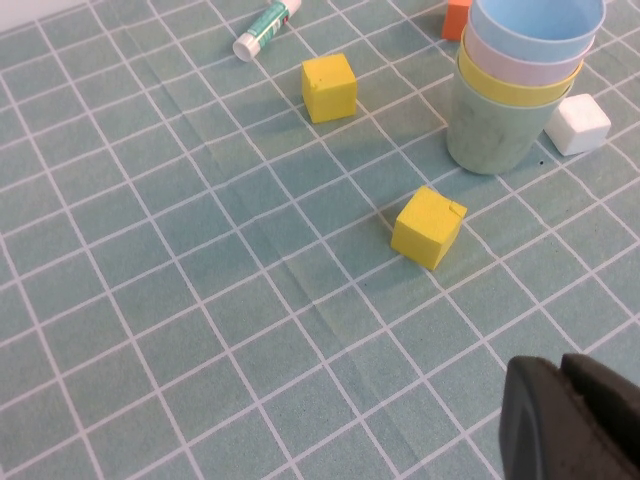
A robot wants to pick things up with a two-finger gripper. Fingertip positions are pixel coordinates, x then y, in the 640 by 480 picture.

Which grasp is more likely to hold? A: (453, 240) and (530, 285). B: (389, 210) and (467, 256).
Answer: B

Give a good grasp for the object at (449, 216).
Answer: [[389, 215], [462, 256]]

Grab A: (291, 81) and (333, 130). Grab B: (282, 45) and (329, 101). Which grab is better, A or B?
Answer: A

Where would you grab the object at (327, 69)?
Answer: [[292, 106], [362, 93]]

